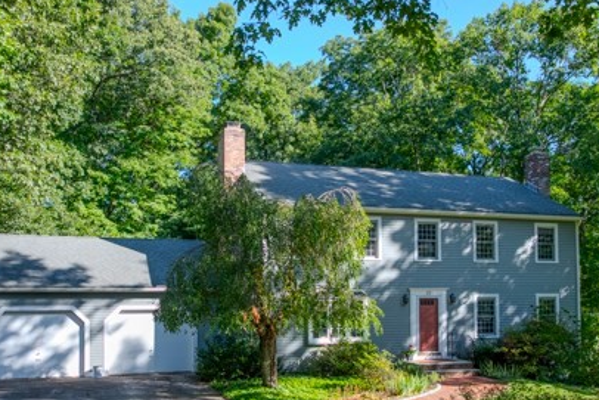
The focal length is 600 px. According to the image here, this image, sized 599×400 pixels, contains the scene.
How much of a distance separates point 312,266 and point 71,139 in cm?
1729

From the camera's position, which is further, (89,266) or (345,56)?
(345,56)

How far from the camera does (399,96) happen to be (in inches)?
1329

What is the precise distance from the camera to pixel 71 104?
2154 cm

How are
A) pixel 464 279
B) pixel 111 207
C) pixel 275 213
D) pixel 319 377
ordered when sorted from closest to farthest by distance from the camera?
1. pixel 275 213
2. pixel 319 377
3. pixel 464 279
4. pixel 111 207

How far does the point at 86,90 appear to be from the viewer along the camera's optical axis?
22775 mm

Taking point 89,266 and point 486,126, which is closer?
point 89,266

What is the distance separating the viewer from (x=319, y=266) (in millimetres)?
13158

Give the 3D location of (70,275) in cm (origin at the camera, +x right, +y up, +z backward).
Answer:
(-688, -225, -1763)

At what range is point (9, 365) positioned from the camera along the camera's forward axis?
16582mm

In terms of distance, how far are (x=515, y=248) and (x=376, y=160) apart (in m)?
9.89

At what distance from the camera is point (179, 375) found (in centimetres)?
1763

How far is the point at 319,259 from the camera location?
13.1 meters

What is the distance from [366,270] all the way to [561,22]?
38.7 feet

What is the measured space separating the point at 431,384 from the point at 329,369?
9.77 feet

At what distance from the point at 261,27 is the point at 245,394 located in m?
8.25

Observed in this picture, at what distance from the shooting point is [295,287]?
1342cm

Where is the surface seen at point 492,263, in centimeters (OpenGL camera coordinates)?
(653, -218, -2081)

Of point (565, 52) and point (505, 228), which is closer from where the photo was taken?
point (505, 228)

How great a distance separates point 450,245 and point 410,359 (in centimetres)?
415

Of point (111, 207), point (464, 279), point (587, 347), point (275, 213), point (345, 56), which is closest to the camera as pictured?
point (587, 347)

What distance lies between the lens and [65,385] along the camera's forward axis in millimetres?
15223

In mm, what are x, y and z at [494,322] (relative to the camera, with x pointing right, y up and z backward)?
(6579, -4152, -20495)
